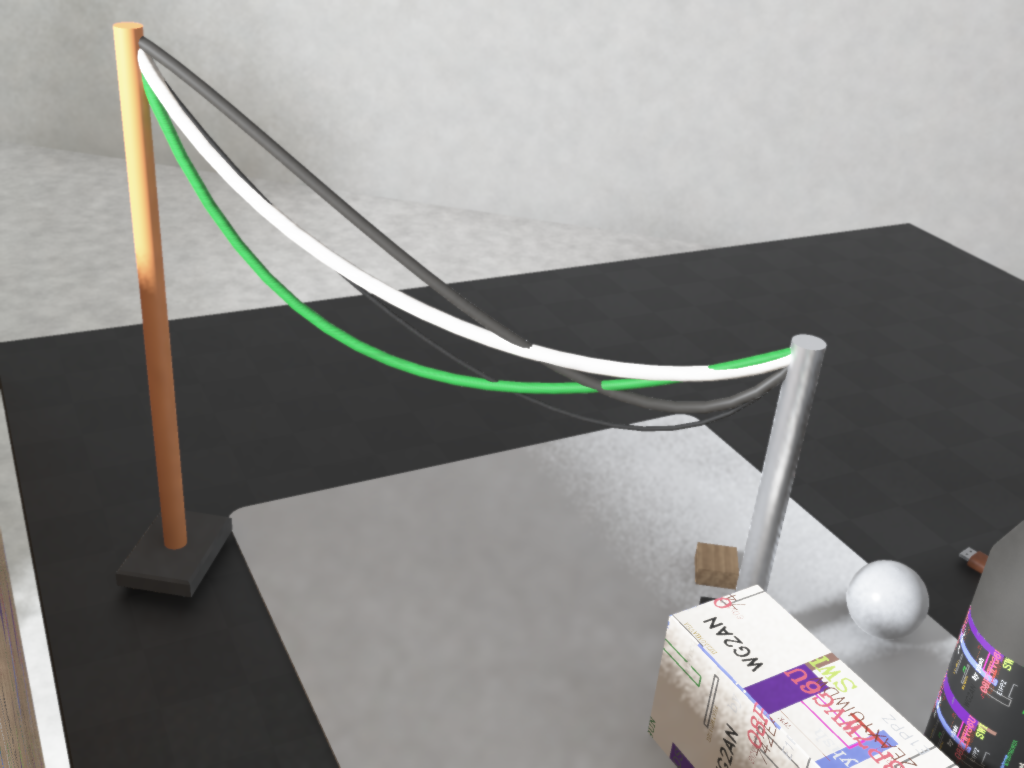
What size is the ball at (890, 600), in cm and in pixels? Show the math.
True size ≈ 5.5 cm
Opposite edges: (847, 600), (928, 600)
Size in pixels = 928 - 847 = 81 px
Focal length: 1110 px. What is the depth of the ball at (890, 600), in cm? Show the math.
Depth = focal length × true size / size in pixels = 1110 × 5.5 / 81 = 75.4 cm
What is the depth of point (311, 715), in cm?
70.9
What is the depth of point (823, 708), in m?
0.61
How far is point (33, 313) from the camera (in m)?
2.93
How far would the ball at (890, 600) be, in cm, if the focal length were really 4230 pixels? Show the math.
Depth = focal length × true size / size in pixels = 4230 × 5.5 / 81 = 287.2 cm
